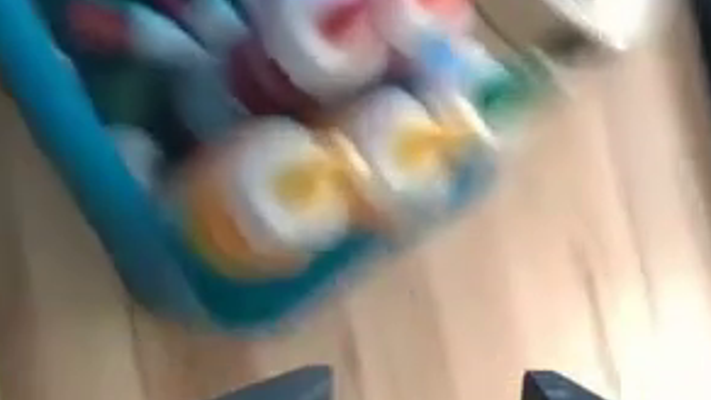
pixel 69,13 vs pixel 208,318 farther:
pixel 69,13
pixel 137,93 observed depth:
26.1 cm
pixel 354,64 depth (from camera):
21.0 cm
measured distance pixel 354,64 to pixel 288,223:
4.8 cm
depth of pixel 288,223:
19.0 cm
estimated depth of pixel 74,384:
24.8 cm
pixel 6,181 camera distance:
25.1 cm
